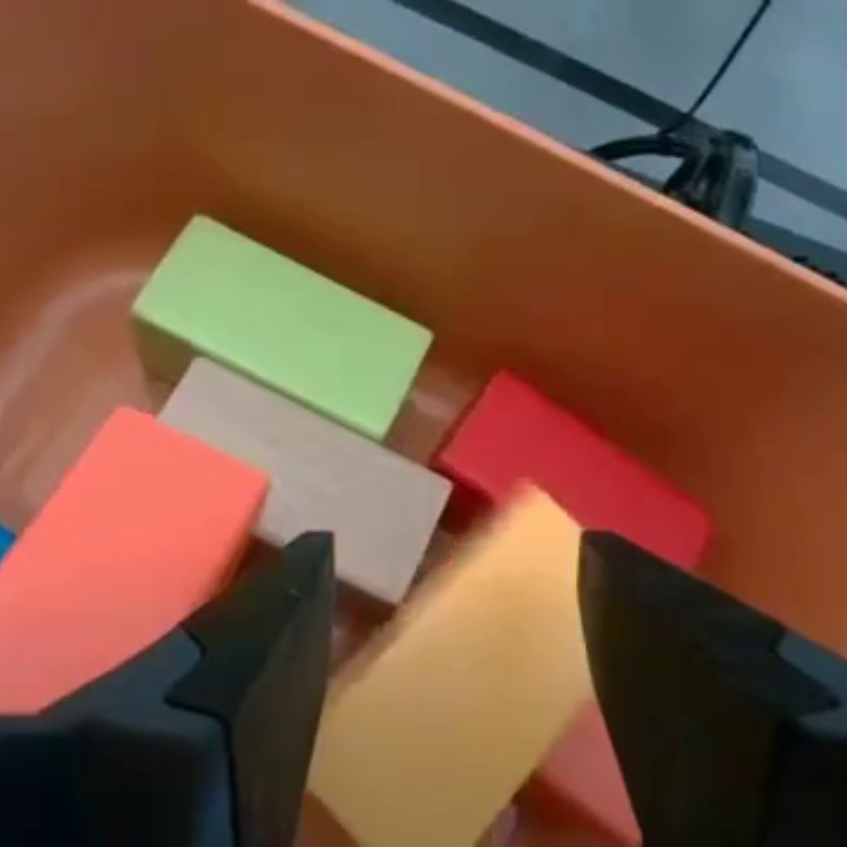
Pulling the orange bin @ (92, 118) toward the side edge of the photo it's closest to: left or right?
a: right b: left
b

Seen from the camera, in which direction would pushing the orange block @ (121, 561) sideways never bring it nearer to the red block @ (516, 443): left or right?
a: right b: left
b

To stop the orange block @ (121, 561) from being pushed sideways into the red block @ (516, 443), which side of the orange block @ (121, 561) should a stopper go on, left or right, as the camera sees it?
a: left b: right
b

Would you be wrong to say the orange bin @ (92, 118) is in neither the centre nor the right of the picture?
a: no b: yes
a

